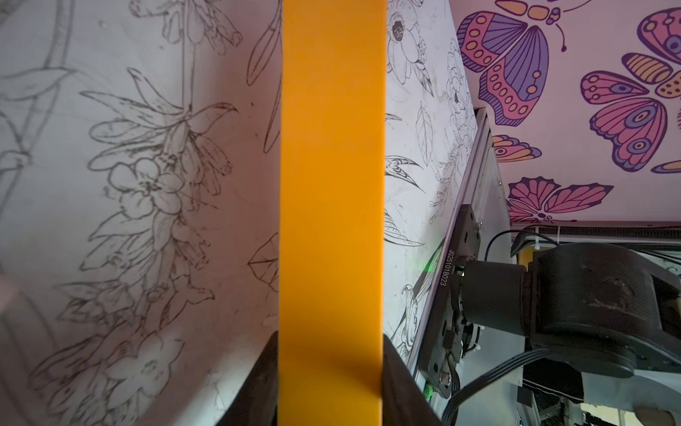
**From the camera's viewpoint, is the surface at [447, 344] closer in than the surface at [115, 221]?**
no

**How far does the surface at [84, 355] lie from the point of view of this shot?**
Its depth is about 7.0 cm.

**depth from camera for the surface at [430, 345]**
Roughly 23.4 cm.

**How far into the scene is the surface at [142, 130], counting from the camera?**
Somewhere near 8.0 cm.

